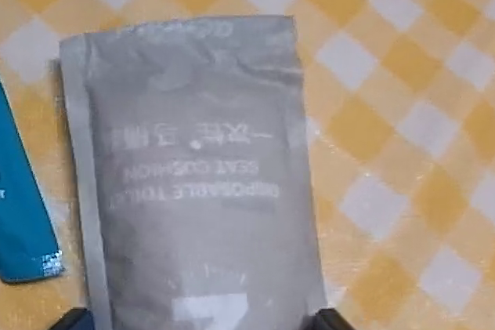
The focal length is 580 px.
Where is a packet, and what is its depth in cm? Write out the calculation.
Location: (186, 117)
Opposite edges: (84, 261), (317, 237)
Apparent size = sqrt((317 - 84)^2 + (261 - 237)^2) = 234 px
True size ≈ 6.8 cm
Distance from the camera = focal length * true size / apparent size = 580 * 6.8 / 234 = 16.9 cm
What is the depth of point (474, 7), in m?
0.232
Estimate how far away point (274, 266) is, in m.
0.159
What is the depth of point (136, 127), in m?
0.166
